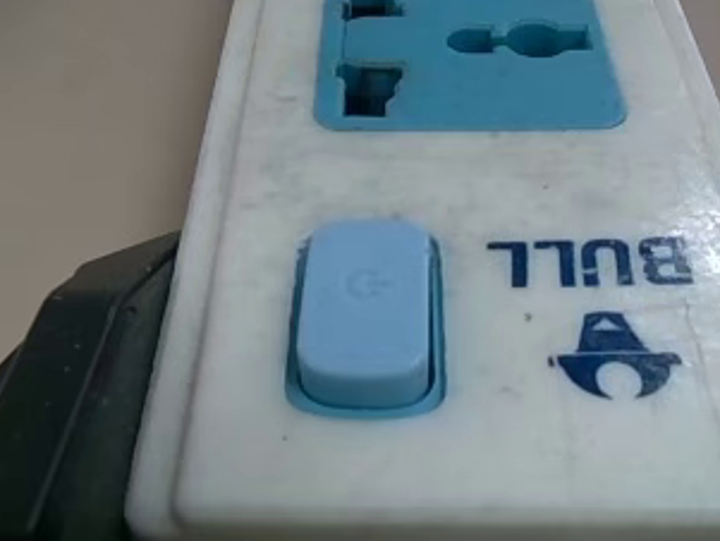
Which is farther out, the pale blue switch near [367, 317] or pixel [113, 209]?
pixel [113, 209]
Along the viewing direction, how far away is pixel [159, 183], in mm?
roughly 135 mm
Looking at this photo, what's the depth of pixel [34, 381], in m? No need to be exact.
roughly 0.07 m
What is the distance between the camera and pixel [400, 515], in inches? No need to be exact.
roughly 3 in
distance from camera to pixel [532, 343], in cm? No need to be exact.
roughly 8 cm
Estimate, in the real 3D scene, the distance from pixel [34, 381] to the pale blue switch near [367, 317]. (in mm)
roughly 26 mm
